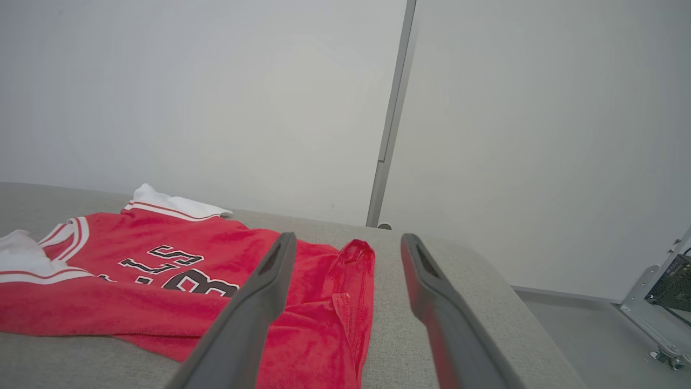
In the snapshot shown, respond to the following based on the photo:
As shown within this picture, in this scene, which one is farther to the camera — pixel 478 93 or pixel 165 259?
pixel 478 93

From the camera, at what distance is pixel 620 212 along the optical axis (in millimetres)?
760

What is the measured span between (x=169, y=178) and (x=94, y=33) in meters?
0.36

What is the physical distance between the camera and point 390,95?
25.09 inches

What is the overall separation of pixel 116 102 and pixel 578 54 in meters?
1.12

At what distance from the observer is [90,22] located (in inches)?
21.89

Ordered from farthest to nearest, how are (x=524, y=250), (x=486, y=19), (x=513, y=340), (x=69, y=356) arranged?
(x=524, y=250) → (x=486, y=19) → (x=513, y=340) → (x=69, y=356)

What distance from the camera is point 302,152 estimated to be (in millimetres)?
686

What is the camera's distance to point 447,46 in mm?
605

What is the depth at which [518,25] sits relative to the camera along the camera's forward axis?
1.930 feet

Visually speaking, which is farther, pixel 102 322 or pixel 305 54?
pixel 305 54

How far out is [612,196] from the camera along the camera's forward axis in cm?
74.0

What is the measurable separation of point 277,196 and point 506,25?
2.277ft

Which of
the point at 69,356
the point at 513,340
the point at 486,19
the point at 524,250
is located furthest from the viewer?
the point at 524,250

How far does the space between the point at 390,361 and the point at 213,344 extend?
0.822ft

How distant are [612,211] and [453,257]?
67.2 cm

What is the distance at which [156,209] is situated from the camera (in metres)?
0.41

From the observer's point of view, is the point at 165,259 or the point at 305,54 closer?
the point at 165,259

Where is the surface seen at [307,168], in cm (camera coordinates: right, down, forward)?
(-9.3, -6.7, 70.3)

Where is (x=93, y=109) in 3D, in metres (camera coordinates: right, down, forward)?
(-0.607, -0.207, 0.622)

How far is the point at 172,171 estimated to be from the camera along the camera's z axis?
0.69 m

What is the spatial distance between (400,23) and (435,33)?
8.6cm

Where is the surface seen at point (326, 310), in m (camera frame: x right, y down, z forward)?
(-0.017, 0.120, 0.274)
